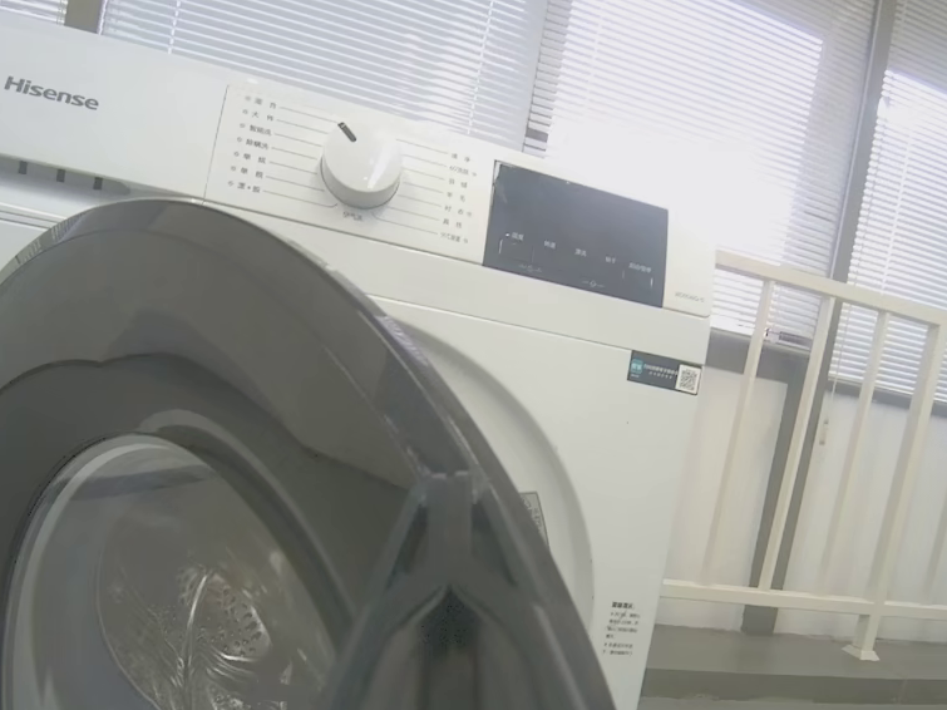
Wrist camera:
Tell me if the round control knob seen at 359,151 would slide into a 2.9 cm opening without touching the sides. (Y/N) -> N
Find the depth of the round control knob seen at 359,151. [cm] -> The round control knob seen at 359,151 sits about 39.9 cm away.
